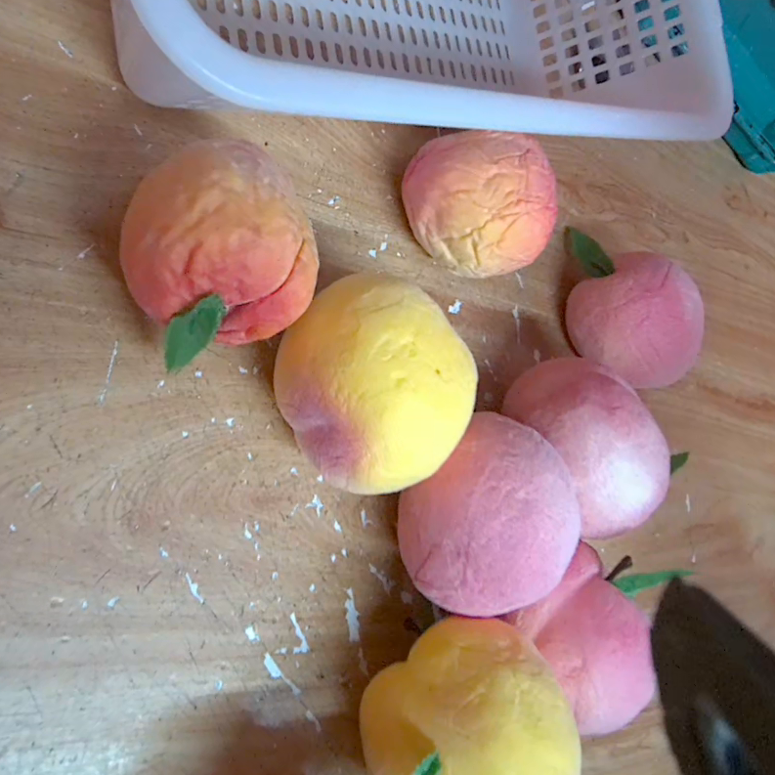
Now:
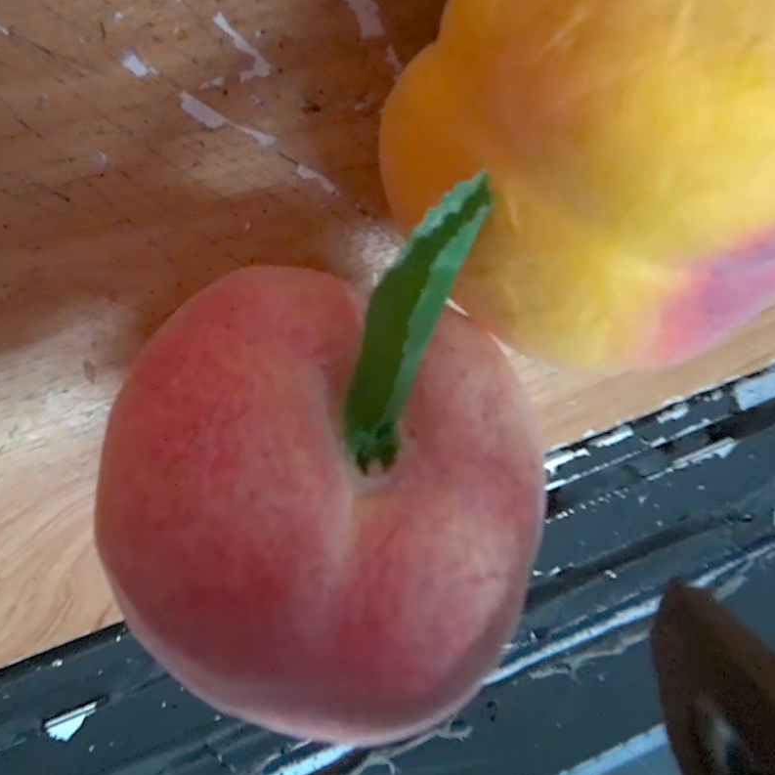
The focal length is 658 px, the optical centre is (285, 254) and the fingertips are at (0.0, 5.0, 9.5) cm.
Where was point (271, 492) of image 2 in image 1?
out of view
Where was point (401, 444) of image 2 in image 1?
out of view
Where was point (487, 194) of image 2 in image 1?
[439, 764]
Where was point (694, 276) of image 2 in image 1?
out of view
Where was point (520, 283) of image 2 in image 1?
out of view
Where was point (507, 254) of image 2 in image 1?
out of view
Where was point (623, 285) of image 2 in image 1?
out of view
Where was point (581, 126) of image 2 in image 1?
[482, 741]
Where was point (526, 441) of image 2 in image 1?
out of view
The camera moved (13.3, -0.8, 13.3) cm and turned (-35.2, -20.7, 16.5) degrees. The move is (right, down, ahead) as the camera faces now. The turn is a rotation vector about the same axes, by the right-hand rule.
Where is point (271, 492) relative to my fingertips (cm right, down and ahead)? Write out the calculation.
Match in image 1: out of view, so can't triangulate
Estimated depth ≈ 9.8 cm
Right of the camera ≈ -0.2 cm
Down from the camera ≈ 3.3 cm
From the fingertips = (right, down, depth) − fingertips = (-0.2, 3.3, 9.8) − (0.0, 5.0, 9.5) = (-0.2, -1.7, 0.3) cm
If I closed now, would that point be between the fingertips? maybe
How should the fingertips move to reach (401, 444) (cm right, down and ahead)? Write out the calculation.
Match in image 1: out of view, so can't triangulate
Estimated depth ≈ 10.9 cm
Right of the camera ≈ 1.9 cm
Down from the camera ≈ 2.9 cm
From the fingertips = (right, down, depth) − fingertips = (1.9, 2.9, 10.9) − (0.0, 5.0, 9.5) = (1.9, -2.1, 1.4) cm
If I closed now, would that point be between the fingertips? no
